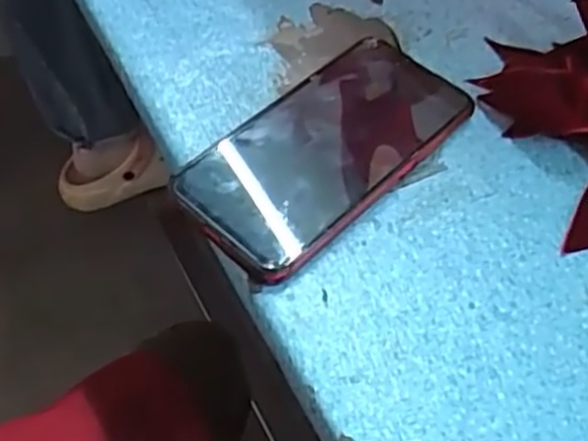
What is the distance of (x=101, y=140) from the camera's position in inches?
39.65

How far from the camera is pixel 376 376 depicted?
1.000ft

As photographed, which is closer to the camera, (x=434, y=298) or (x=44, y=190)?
(x=434, y=298)

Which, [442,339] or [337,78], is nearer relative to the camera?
[442,339]

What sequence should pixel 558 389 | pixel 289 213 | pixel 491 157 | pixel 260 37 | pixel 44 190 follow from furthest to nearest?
pixel 44 190 → pixel 260 37 → pixel 491 157 → pixel 289 213 → pixel 558 389

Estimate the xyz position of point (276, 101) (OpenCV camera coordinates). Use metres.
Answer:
(-0.009, -0.062, 0.381)

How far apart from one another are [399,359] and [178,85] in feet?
0.616

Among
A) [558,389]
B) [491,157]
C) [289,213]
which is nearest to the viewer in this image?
[558,389]

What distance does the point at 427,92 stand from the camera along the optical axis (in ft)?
1.275

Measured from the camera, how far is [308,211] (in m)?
0.341

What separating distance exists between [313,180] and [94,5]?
0.582 feet

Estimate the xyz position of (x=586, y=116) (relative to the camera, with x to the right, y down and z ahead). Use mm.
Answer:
(143, -51, 363)

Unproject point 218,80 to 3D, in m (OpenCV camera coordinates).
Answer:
(-0.041, -0.076, 0.399)

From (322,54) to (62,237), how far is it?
0.827 m

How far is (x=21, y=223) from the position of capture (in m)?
1.142

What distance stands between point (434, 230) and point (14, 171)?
3.126ft

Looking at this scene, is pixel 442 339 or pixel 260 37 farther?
pixel 260 37

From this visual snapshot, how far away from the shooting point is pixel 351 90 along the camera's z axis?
0.388 meters

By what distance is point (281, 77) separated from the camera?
401mm

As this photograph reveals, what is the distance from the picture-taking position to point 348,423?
11.49 inches

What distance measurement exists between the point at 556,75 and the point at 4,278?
0.999 metres

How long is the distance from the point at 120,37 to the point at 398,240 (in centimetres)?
19.4

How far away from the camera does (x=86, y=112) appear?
0.971m
